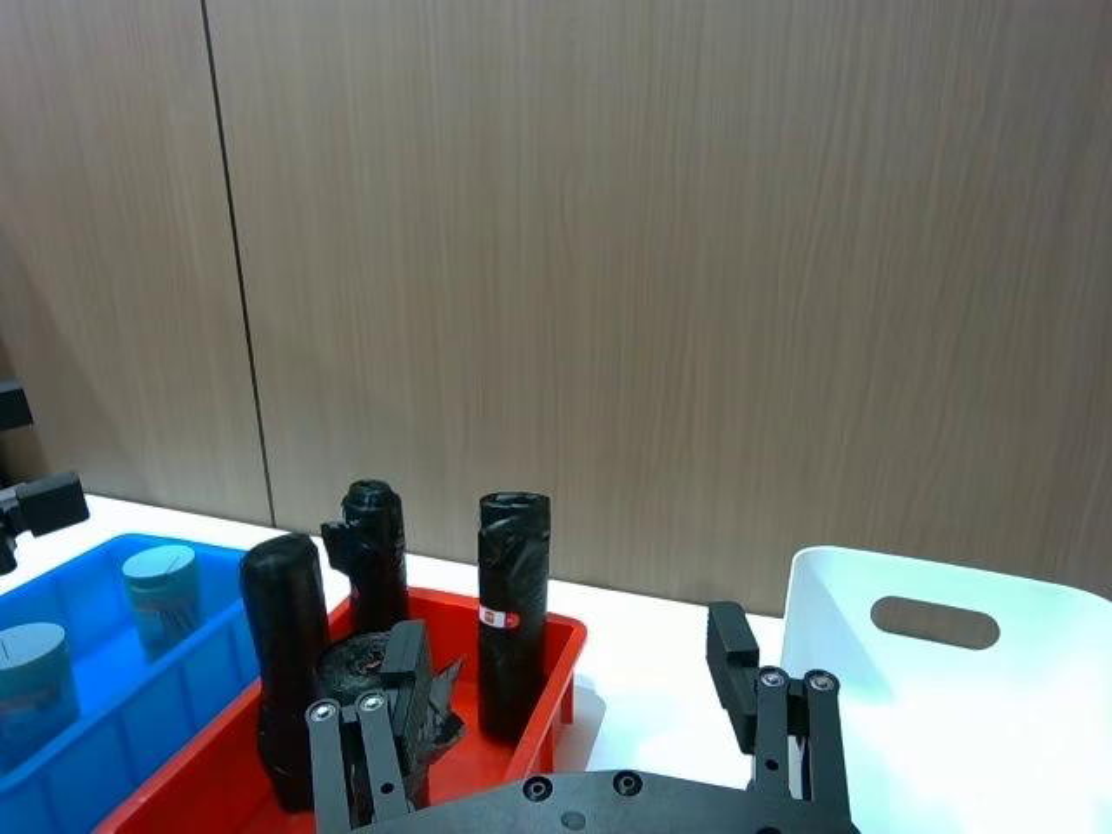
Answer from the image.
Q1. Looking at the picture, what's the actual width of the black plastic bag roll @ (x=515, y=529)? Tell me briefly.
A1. Maybe 41 mm.

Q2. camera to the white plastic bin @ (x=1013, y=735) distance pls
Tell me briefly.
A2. 449 mm, roughly.

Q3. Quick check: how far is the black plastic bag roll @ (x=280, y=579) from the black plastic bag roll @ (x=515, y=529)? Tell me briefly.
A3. My estimate is 136 mm.

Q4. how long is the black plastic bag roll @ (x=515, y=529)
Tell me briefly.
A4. 163 mm, roughly.

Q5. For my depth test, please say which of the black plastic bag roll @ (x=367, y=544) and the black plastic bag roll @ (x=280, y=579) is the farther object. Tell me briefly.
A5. The black plastic bag roll @ (x=367, y=544) is the farther one.

